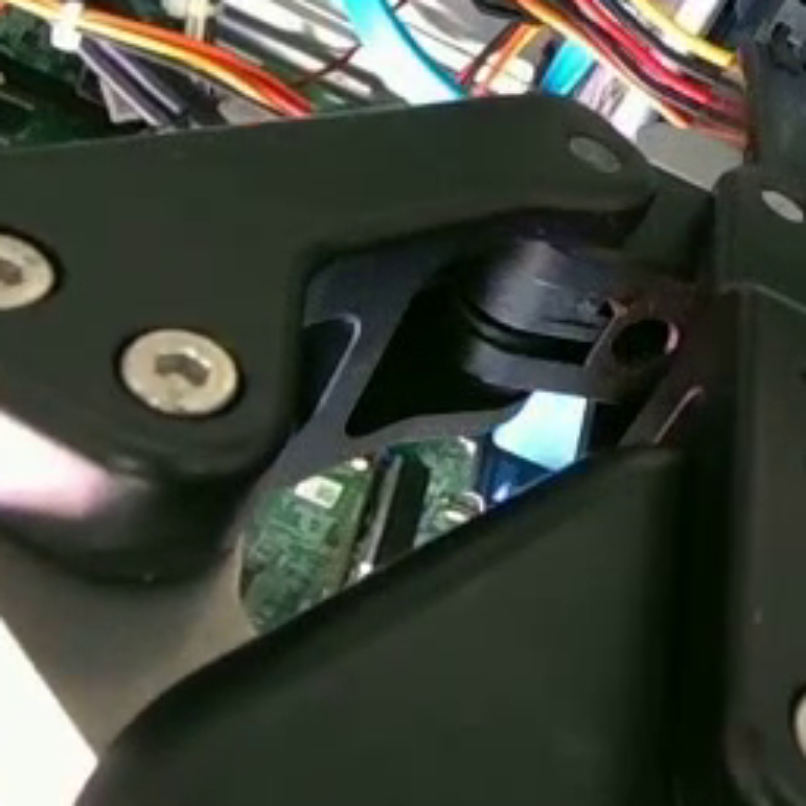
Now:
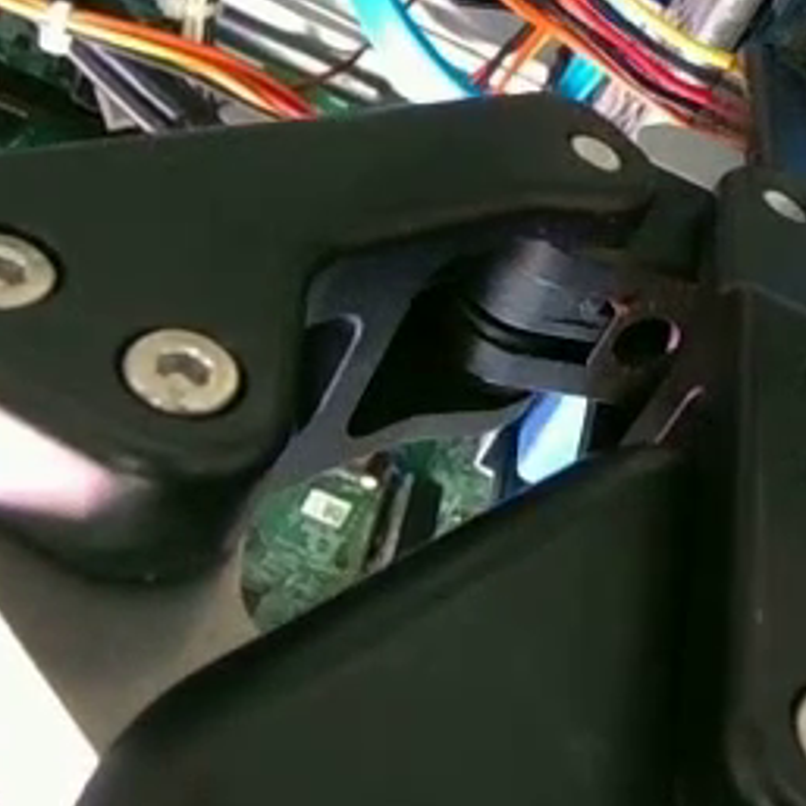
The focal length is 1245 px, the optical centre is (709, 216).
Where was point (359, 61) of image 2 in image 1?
[352, 58]
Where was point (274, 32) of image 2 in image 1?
[272, 31]
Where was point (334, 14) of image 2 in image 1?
[328, 13]
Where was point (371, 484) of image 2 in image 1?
[362, 466]
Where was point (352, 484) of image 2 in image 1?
[344, 466]
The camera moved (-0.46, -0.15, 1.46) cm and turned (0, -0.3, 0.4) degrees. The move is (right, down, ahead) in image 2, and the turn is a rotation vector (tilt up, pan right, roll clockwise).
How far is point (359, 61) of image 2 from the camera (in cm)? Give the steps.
Match in image 1: (352, 58)
Lens distortion: small
With the camera's turn undone = (352, 58) rotated by (0, 0.3, -0.4) degrees = (358, 61)
Shift in x = 358 − 359 = -1 px, too small to triangulate
Depth ≈ 32.7 cm
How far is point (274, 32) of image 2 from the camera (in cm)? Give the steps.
Match in image 1: (272, 31)
Lens distortion: small
With the camera's turn undone = (272, 31) rotated by (0, 0.3, -0.4) degrees = (278, 34)
Shift in x = 278 − 274 = 4 px, too small to triangulate
Depth ≈ 32.3 cm
